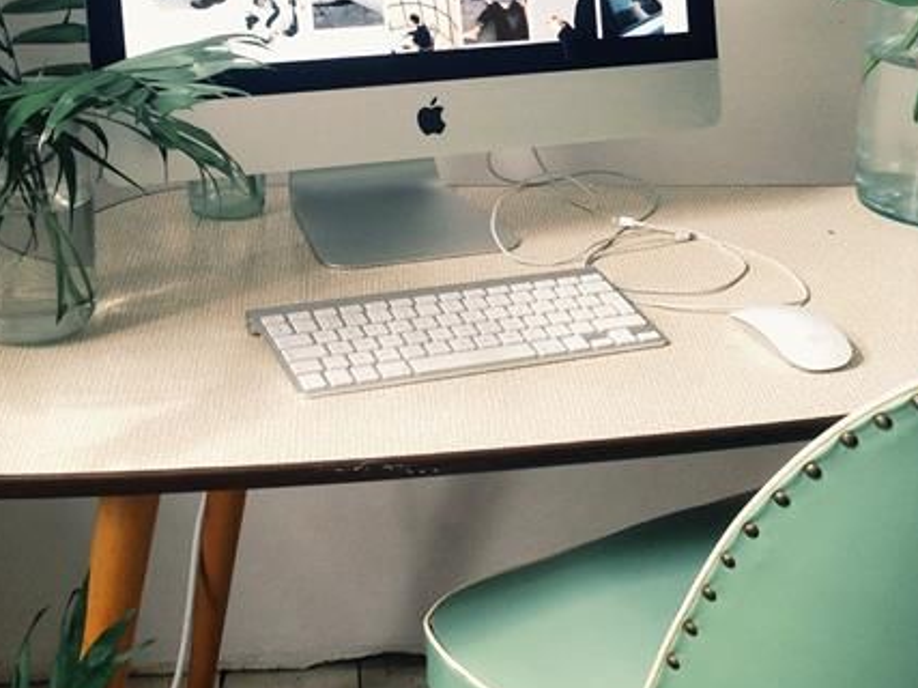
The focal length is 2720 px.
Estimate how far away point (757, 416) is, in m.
2.086
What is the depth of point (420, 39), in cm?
235.7
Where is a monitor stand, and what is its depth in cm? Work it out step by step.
Location: (385, 216)
Endpoints: (291, 205), (489, 226)
Apparent size = √((489 − 291)² + (226 − 205)²) = 199 px
Real size ≈ 17.8 cm
Distance = focal length × real size / apparent size = 2720 × 17.8 / 199 = 243.3 cm
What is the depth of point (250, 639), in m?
2.903
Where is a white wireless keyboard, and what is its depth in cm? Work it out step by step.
Location: (450, 332)
Endpoints: (252, 332), (643, 314)
Apparent size = √((643 − 252)² + (332 − 314)²) = 391 px
Real size ≈ 31.5 cm
Distance = focal length × real size / apparent size = 2720 × 31.5 / 391 = 219.1 cm
